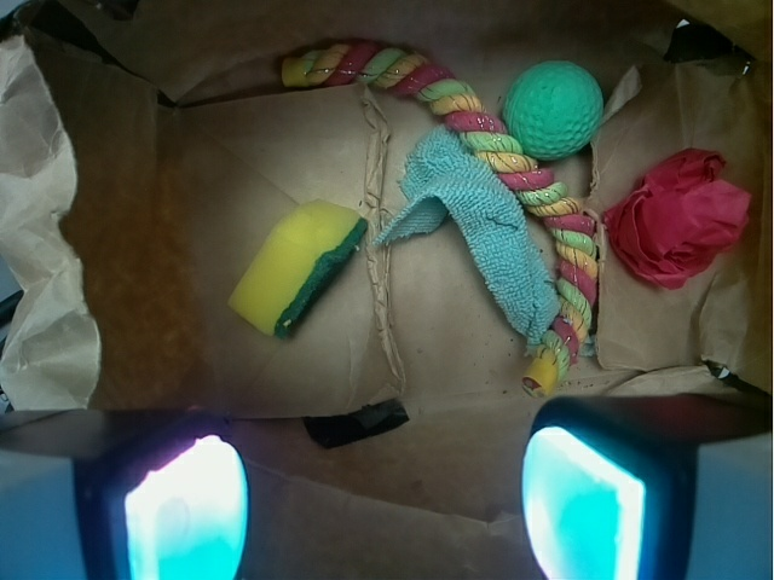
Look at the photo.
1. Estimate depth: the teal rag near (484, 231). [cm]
17.0 cm
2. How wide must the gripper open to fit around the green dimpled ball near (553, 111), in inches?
1.5 in
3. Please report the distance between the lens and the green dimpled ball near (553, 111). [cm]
15.7 cm
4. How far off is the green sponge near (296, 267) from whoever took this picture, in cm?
16.0 cm
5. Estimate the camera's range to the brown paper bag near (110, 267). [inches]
6.0 in
